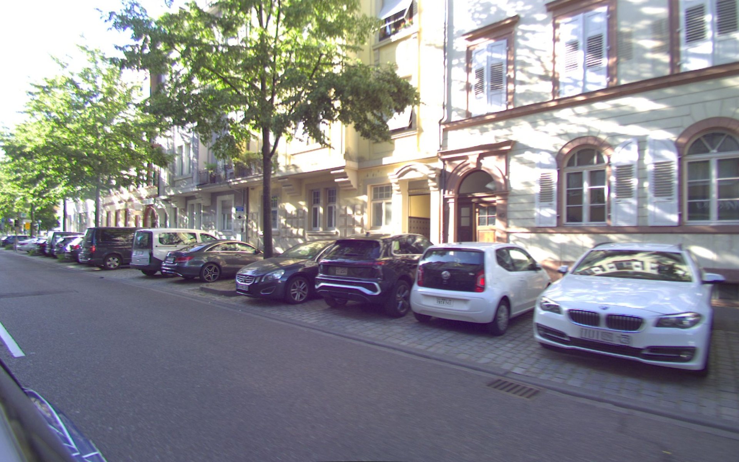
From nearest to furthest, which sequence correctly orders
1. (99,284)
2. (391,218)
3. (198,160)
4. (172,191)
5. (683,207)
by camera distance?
(683,207) → (99,284) → (391,218) → (198,160) → (172,191)

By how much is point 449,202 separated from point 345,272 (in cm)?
684

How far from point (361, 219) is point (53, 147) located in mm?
18336

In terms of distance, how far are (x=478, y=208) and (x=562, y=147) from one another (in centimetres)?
302

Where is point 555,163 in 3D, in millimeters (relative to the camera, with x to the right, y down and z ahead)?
(5413, -1822, 10821)

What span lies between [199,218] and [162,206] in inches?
186

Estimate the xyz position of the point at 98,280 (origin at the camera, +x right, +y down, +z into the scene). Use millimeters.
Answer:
(-9550, 1765, 13808)

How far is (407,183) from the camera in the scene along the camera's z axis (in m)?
14.6

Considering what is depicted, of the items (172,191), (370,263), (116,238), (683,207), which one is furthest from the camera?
(172,191)

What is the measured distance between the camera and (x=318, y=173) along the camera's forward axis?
55.5ft

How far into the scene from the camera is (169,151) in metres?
26.7

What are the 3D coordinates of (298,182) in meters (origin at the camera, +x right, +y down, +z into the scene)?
(-3.14, -2.20, 18.31)

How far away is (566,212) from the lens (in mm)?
10886

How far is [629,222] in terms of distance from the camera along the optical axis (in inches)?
381

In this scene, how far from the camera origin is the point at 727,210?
905 centimetres

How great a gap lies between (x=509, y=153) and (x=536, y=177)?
115 cm

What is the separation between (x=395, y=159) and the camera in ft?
47.5

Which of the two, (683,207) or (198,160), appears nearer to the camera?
(683,207)

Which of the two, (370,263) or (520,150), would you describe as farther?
(520,150)

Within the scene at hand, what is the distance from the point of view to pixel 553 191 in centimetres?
1087

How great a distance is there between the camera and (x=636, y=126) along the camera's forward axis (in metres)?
9.64

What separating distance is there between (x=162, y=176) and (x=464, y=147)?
25.5 m

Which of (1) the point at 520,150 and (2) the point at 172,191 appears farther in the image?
(2) the point at 172,191
